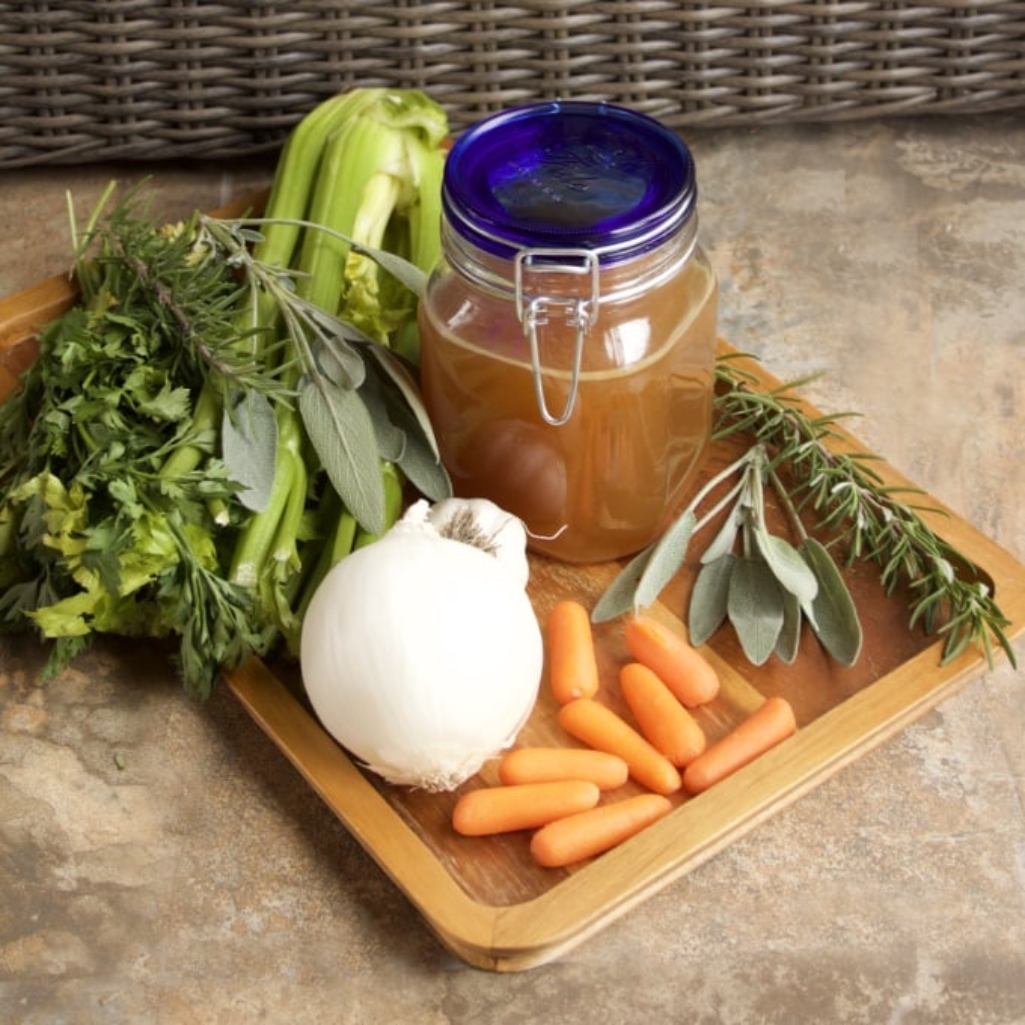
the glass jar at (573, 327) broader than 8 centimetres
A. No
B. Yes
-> B. Yes
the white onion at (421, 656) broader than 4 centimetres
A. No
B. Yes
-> B. Yes
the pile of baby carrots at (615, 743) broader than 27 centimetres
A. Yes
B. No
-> B. No
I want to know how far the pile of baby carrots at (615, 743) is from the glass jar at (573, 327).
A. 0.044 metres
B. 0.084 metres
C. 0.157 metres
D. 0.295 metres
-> C. 0.157 metres
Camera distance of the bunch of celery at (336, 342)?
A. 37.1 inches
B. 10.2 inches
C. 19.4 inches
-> A. 37.1 inches
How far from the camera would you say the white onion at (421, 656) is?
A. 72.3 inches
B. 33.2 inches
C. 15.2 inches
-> B. 33.2 inches
